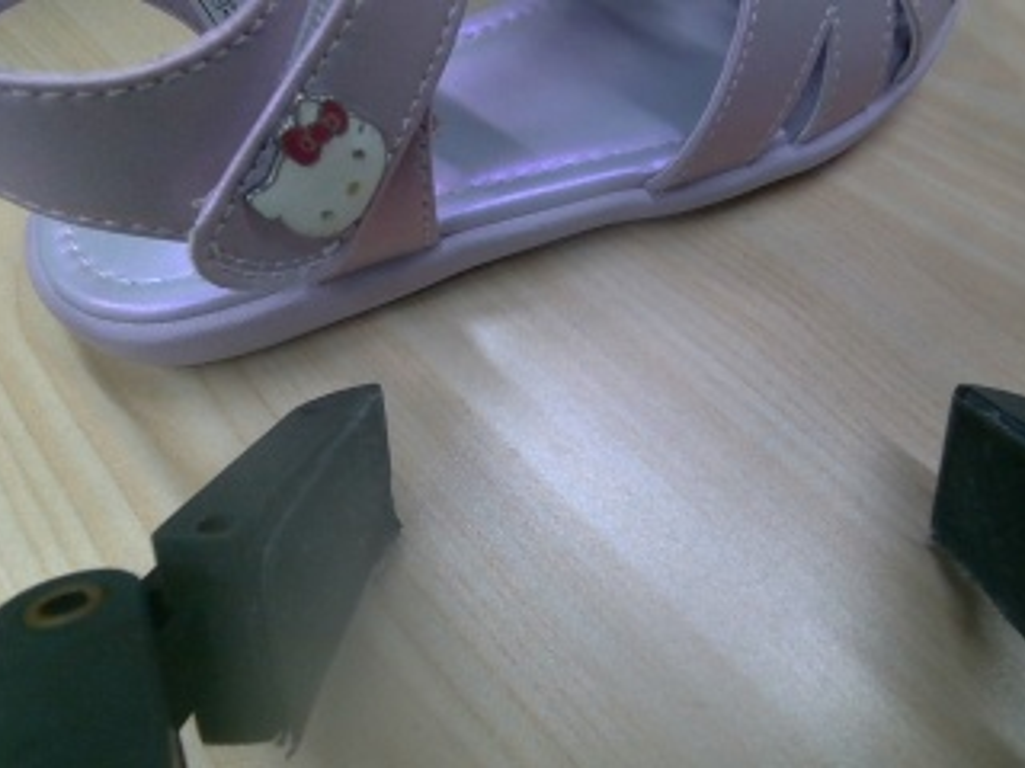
From the lens, the purple sandal is about 76 mm away.
To grasp the cartoon cat badge, the gripper must open about 12 mm.
Looking through the camera, the cartoon cat badge is about 79 mm away.
